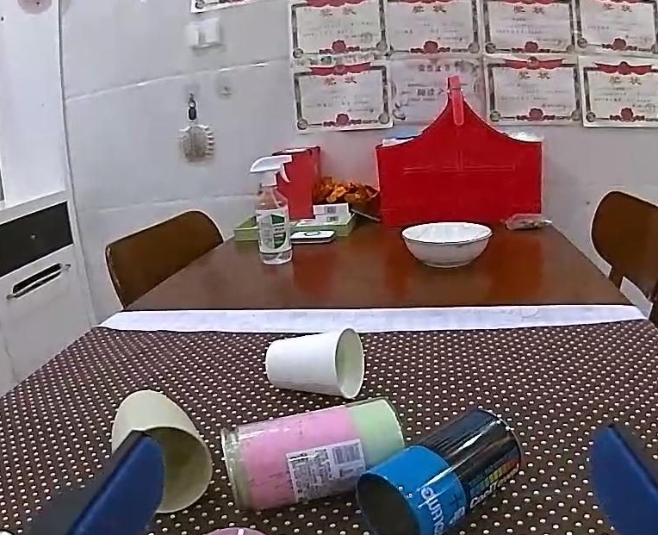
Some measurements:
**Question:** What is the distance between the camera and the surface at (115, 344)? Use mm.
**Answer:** 740 mm

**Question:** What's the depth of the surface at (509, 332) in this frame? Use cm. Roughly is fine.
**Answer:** 66 cm

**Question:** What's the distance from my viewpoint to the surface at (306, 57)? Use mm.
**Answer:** 1459 mm

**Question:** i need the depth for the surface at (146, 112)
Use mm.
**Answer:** 1595 mm

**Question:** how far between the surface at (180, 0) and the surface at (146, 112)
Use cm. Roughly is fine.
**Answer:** 37 cm

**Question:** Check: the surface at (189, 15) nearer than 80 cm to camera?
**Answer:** Nope

